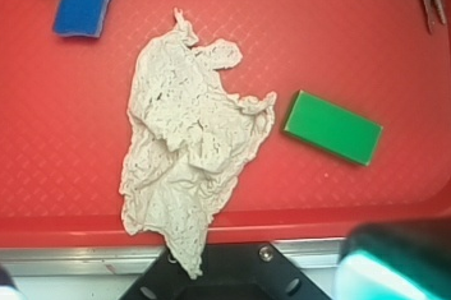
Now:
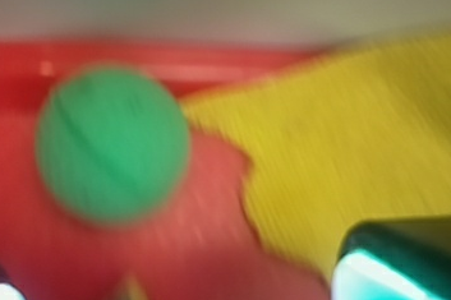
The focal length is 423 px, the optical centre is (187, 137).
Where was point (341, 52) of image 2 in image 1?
out of view
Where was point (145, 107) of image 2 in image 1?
out of view
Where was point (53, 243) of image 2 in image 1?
out of view
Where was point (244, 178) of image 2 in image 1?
out of view
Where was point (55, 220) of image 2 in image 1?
out of view
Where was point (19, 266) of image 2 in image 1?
out of view
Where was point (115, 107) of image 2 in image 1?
out of view
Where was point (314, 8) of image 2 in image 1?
out of view
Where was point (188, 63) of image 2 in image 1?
out of view
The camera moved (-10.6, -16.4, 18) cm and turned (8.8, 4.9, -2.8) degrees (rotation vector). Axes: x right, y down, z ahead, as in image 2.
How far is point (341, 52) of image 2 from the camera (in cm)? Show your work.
Same point in image 1: out of view, so can't triangulate
Depth by eye: about 12.9 cm
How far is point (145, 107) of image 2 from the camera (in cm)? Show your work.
Same point in image 1: out of view, so can't triangulate
Depth by eye: about 10.1 cm
